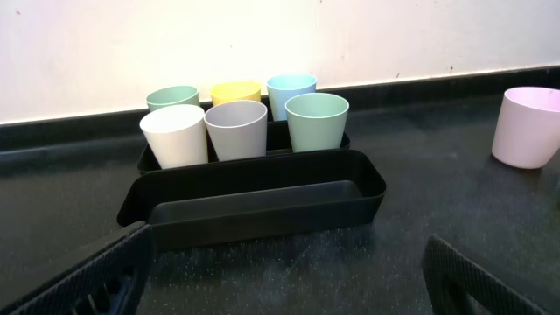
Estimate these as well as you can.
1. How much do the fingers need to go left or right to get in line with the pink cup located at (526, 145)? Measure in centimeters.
The TCP must translate sideways to align with the pink cup located at (526, 145), by 28.2 cm right.
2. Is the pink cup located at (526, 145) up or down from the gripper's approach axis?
To aim directly at the pink cup located at (526, 145), the end effector must shift, in its own frame, down.
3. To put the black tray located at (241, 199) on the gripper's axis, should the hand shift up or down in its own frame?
In the end effector's frame, the vertical direction toward the black tray located at (241, 199) is down.
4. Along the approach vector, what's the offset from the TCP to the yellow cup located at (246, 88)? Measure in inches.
The forward distance from the fingertips along the tool axis to the yellow cup located at (246, 88) is 13.6 in.
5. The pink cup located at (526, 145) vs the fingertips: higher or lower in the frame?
In the frame, the pink cup located at (526, 145) appears higher than the fingertips.
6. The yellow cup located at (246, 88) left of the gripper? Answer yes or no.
Yes.
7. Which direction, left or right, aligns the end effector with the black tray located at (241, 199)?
From the hand's current position, the black tray located at (241, 199) is to the left.
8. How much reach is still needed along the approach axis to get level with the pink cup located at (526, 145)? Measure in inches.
Depth-wise, along the approach, the pink cup located at (526, 145) lies in front of the fingers by 9.9 in.
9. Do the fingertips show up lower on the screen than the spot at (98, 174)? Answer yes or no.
Yes.
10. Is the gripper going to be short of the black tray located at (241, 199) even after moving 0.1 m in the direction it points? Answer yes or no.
Yes.
